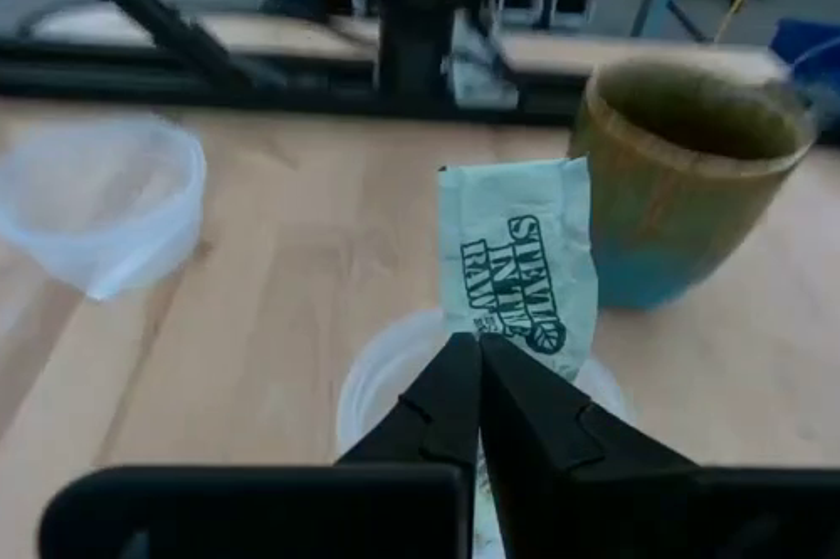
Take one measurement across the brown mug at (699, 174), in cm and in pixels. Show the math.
Actual size ≈ 10.7 cm
Opposite edges: (676, 57), (718, 266)
Size in the image = √((718 − 676)² + (266 − 57)²) = 213 px
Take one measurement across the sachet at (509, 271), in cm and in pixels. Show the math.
Actual size ≈ 3.6 cm
Opposite edges: (440, 271), (595, 271)
Size in the image = 595 − 440 = 155 px
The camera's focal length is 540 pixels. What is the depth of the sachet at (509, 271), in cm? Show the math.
Distance from the camera = focal length × actual size / size in the image = 540 × 3.6 / 155 = 12.5 cm
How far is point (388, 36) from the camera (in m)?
0.40
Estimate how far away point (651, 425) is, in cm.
25.7
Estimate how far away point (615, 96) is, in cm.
26.9
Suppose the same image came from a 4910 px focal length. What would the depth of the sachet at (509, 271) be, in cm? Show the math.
Distance from the camera = focal length × actual size / size in the image = 4910 × 3.6 / 155 = 114.0 cm
